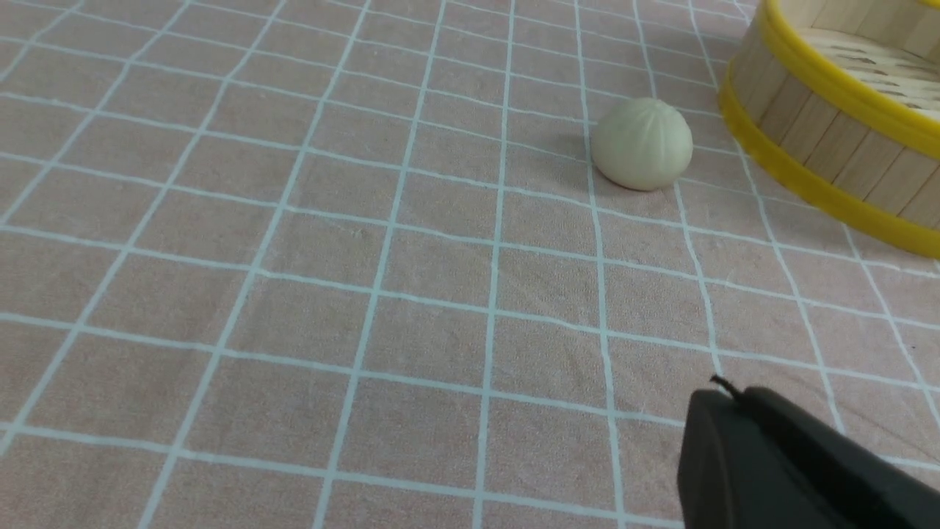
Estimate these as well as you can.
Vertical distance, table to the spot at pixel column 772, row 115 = 1.0 in
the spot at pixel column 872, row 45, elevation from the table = 1.1 in
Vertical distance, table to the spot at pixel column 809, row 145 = 1.0 in
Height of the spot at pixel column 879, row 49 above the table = 1.0 in
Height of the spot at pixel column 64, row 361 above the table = 0.0 in
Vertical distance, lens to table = 8.0 in
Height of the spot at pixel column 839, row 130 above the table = 1.6 in
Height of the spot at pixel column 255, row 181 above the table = 0.0 in
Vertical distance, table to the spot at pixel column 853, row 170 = 1.1 in
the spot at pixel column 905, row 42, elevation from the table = 1.3 in
